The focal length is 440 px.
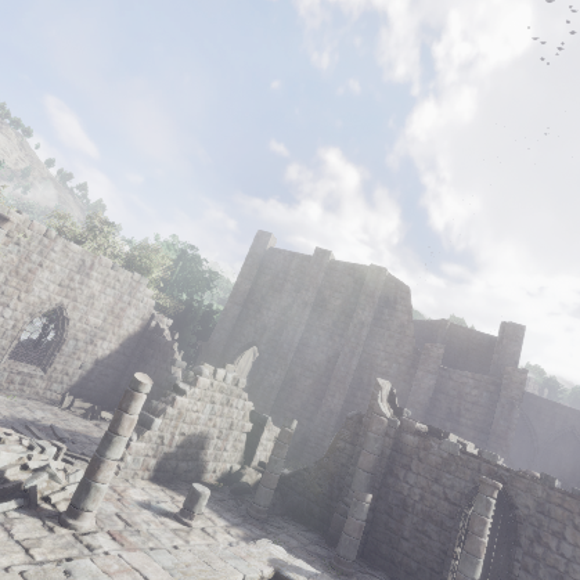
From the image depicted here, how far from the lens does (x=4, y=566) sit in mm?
8416

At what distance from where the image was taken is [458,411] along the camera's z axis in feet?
87.5

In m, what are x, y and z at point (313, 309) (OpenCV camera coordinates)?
(1.80, 1.32, 31.30)

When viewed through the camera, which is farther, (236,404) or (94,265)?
(94,265)

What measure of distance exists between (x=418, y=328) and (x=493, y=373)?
324 inches

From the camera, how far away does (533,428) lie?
110 ft

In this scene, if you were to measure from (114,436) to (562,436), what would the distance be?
3459cm

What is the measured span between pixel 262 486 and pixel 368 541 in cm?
424

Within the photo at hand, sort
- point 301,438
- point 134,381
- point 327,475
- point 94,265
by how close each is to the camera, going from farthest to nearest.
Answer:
1. point 301,438
2. point 94,265
3. point 327,475
4. point 134,381

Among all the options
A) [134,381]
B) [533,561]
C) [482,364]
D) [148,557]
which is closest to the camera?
[148,557]

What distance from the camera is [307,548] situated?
1479 cm

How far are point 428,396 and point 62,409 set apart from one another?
19493 mm

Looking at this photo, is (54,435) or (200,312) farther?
(200,312)

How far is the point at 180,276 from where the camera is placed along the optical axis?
43465 mm

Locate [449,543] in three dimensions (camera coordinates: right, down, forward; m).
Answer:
(5.26, 8.22, 14.65)

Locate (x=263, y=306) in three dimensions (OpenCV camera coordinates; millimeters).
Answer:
(-1733, 1140, 32488)

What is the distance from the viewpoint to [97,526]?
10971 millimetres

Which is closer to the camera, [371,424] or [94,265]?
[371,424]

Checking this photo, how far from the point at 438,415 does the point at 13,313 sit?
2296cm

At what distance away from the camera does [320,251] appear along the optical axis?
32.1 meters

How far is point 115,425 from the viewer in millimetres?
10911

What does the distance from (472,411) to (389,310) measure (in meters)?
8.03

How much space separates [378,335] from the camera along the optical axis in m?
29.5
